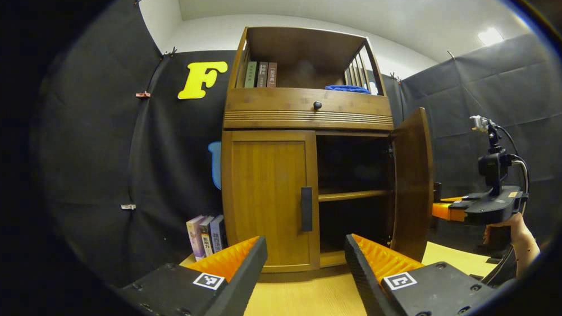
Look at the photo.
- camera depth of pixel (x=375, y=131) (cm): 55.4
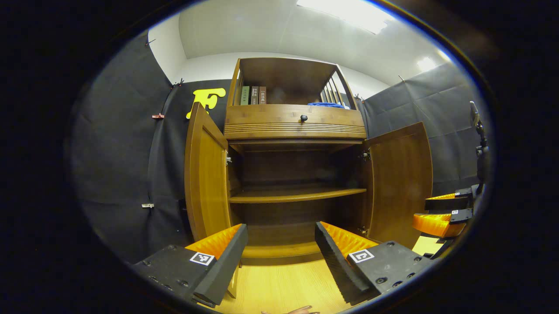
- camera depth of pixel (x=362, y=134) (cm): 51.4
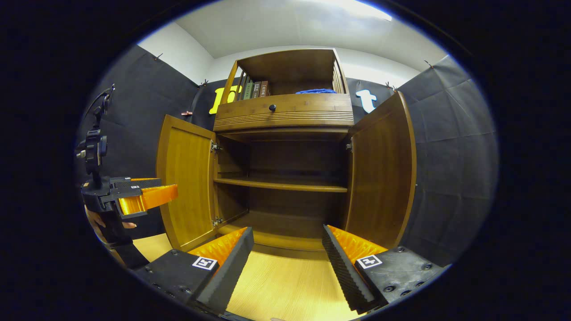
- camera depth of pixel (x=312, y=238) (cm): 57.6
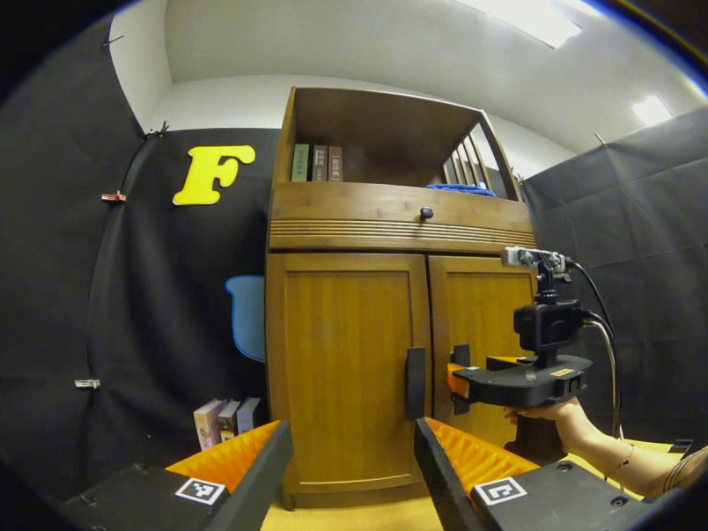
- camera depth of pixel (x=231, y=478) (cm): 7.1
